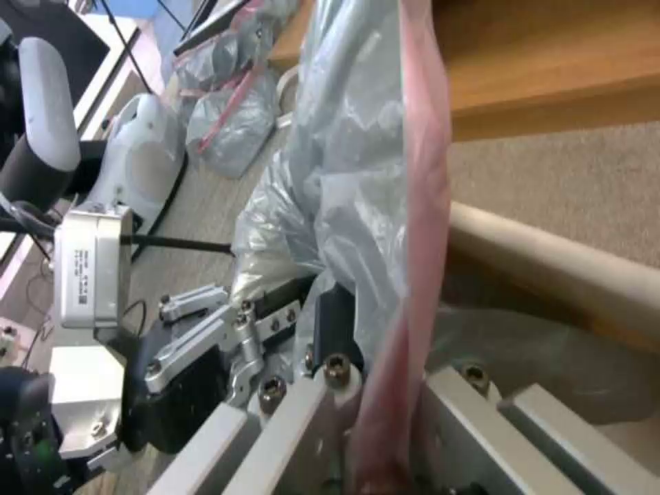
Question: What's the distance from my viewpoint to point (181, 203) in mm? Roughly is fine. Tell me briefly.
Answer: Somewhere near 1212 millimetres.

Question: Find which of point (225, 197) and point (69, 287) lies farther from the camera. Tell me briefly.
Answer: point (225, 197)

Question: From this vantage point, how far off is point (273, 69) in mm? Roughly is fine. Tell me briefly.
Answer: It's about 1115 millimetres away.

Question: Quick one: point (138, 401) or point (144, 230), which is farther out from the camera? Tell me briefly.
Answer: Point (144, 230), it's more distant.

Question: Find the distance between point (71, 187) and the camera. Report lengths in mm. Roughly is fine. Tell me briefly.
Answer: Roughly 1119 millimetres.

